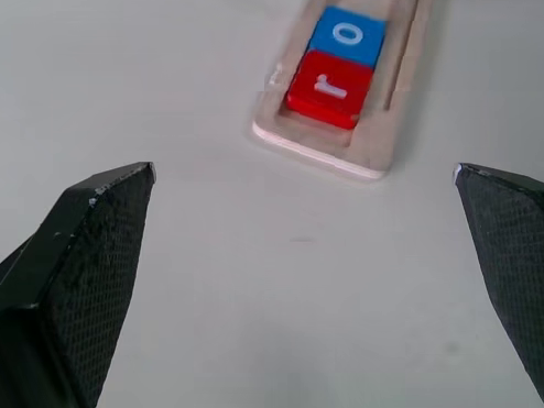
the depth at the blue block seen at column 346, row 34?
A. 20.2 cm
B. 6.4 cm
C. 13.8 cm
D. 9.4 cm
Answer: A
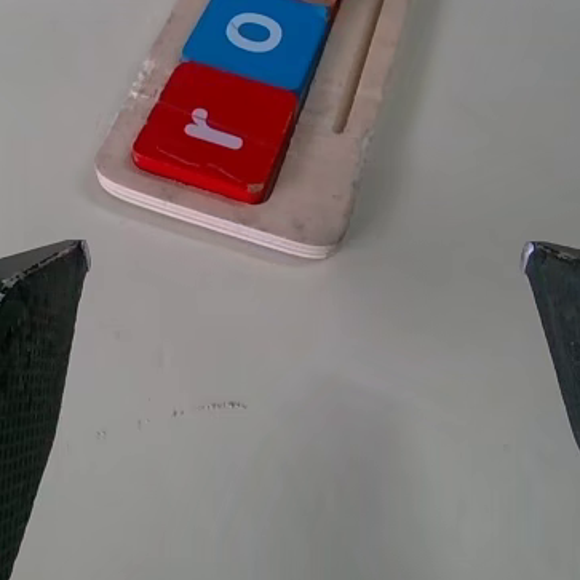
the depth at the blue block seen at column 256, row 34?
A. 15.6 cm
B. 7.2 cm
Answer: A
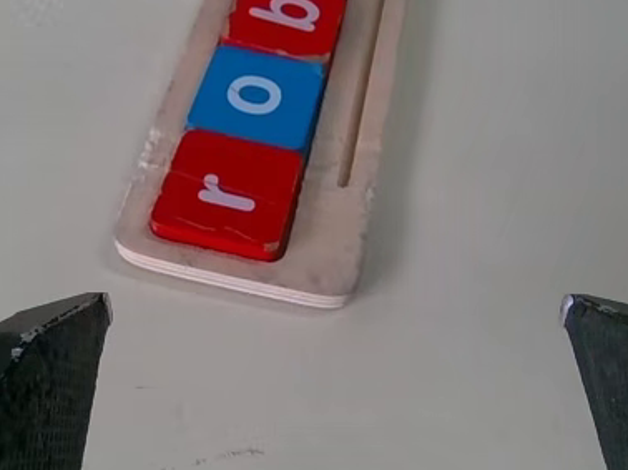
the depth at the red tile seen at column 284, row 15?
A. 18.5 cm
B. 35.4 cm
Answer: A
